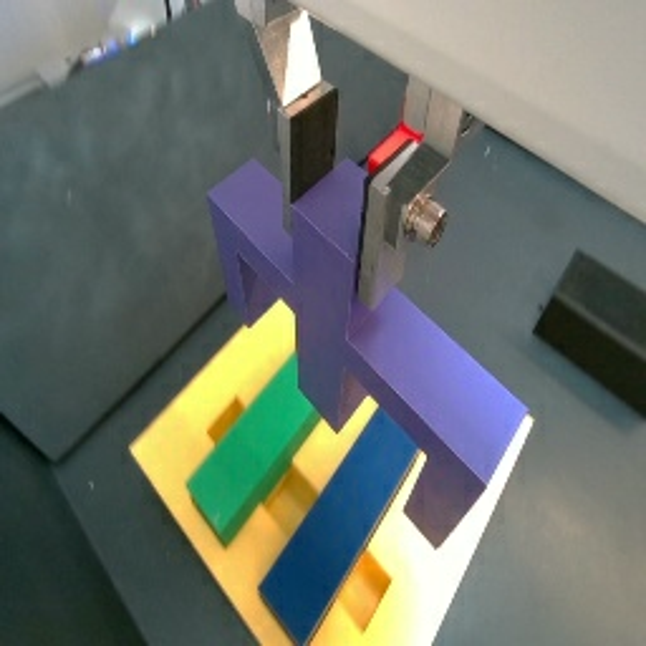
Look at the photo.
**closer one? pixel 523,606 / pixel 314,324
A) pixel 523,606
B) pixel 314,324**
B

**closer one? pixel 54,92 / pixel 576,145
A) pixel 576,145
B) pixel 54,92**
A

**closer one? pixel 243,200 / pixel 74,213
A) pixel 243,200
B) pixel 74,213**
A

